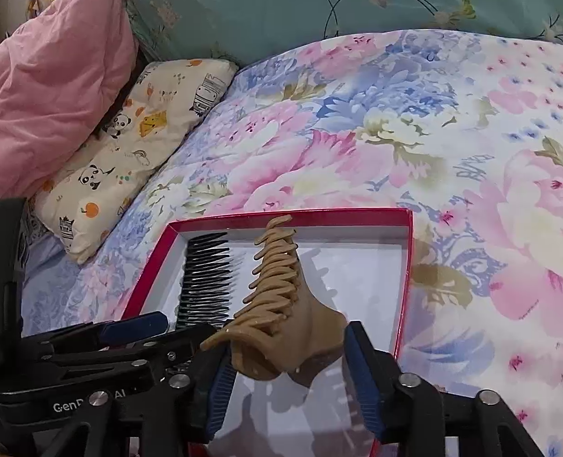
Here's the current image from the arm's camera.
**Question:** Need to know if pixel (466, 129) is further from the camera than the panda-print pillow at (137, 132). (Y/N)
**Answer:** N

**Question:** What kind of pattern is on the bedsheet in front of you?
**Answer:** A floral pattern

**Question:** How much deeper does pixel (339, 60) sit in the image than pixel (325, 192)? Round it.
**Answer:** Approximately 9 centimetres

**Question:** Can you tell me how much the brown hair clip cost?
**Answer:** I can't tell from the photo

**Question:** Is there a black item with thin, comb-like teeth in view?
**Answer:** Yes, there is

